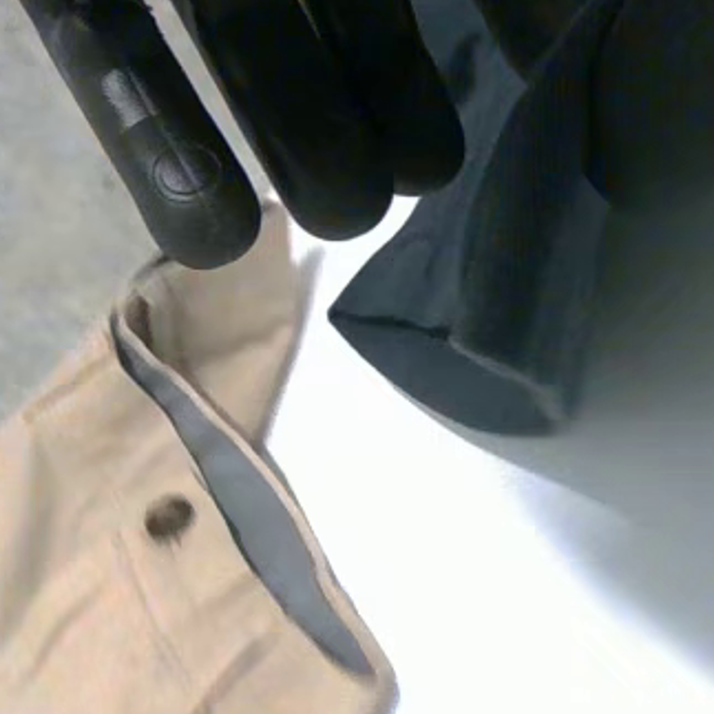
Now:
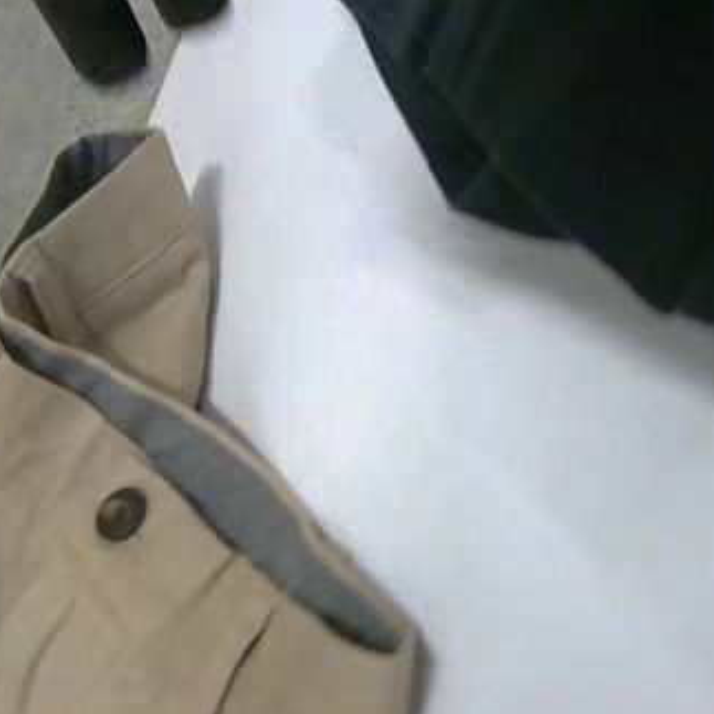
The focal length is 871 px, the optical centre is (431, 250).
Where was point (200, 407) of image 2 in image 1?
[256, 447]
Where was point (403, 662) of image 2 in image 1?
[372, 692]
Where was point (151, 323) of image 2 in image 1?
[233, 366]
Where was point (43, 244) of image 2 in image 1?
[167, 276]
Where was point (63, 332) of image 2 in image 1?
[162, 353]
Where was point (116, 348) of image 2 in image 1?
[199, 377]
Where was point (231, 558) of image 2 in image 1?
[250, 578]
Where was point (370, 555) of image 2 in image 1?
[368, 604]
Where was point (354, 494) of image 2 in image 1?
[368, 550]
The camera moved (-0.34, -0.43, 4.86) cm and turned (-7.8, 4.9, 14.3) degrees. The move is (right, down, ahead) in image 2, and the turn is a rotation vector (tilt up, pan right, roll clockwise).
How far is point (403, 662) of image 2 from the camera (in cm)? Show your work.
In image 1: (372, 692)
Lens distortion: small
Corrected for the turn = (372, 692) rotated by (7.8, -4.9, -14.3) degrees = (394, 564)
Disparity in y = 564 - 662 = -98 px
Pixels from centre = 564 - 250 = 314 px
Depth = (focal length · move down - pixels from centre · move ahead) / disparity = (871 · (-0.43) - 314 · 4.86) / (-98) = (-374.53 - 1526.04) / (-98) = -1900.57 / (-98) = 19.4 cm
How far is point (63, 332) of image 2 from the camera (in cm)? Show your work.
In image 1: (162, 353)
Lens distortion: small
Corrected for the turn = (162, 353) rotated by (7.8, -4.9, -14.3) degrees = (103, 310)
Disparity in x = 103 - 63 = 40 px
Pixels from centre = 103 - 431 = -328 px
Depth = (focal length · move right - pixels from centre · move ahead) / disparity = (871 · (-0.34) - (-328) · 4.86) / 40 = (-296.14 - (-1594.08)) / 40 = 1297.94 / 40 = 32.4 cm
